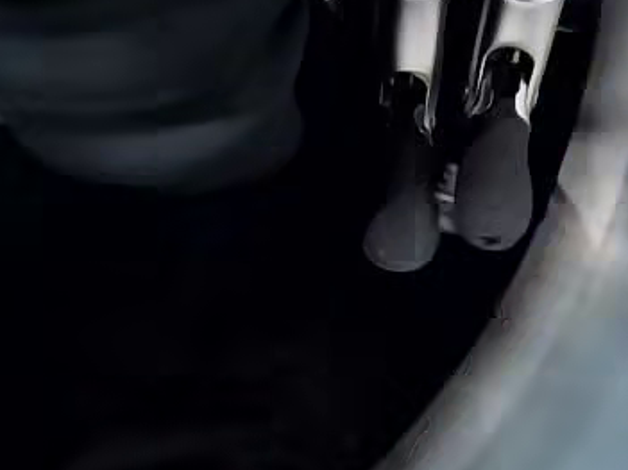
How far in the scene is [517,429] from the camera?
0.411 ft

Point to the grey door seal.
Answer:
(618, 392)

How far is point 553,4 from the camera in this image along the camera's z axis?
0.311 feet

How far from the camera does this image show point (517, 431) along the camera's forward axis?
4.93 inches

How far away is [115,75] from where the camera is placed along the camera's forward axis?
6.0 centimetres

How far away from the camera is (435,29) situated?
103 mm
